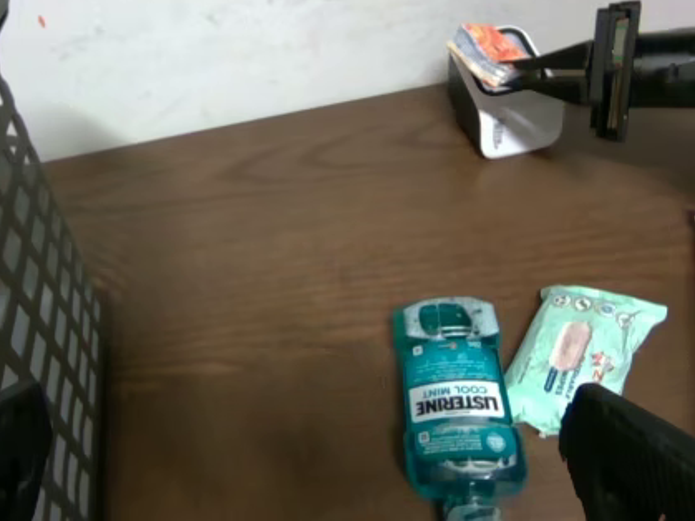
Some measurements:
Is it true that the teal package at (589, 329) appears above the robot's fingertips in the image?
yes
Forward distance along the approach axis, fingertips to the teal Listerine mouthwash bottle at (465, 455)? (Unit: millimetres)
154 mm
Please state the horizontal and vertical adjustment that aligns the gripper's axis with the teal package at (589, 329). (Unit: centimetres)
20.0 cm right; 15.7 cm down
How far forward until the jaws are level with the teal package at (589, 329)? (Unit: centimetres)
23.0 cm
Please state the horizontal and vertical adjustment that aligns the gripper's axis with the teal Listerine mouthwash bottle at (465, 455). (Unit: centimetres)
9.7 cm right; 19.0 cm down
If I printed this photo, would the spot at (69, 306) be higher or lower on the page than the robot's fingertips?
higher
